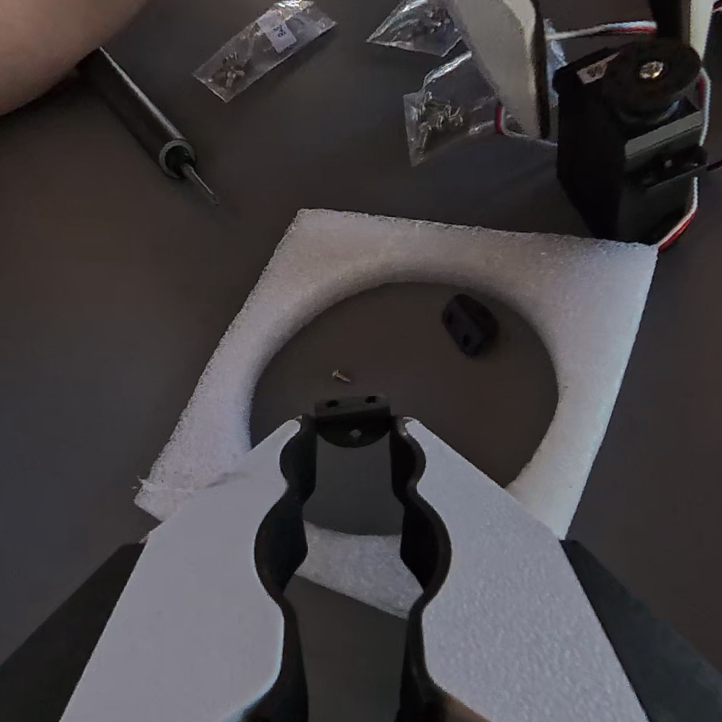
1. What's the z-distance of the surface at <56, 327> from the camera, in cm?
24.8 cm.
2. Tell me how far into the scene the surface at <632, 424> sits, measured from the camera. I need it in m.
0.157 m.
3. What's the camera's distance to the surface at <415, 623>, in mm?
76 mm.
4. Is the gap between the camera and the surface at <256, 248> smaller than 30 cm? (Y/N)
Y.
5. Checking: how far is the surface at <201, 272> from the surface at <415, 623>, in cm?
19.0 cm.
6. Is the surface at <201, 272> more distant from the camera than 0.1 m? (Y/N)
Y.
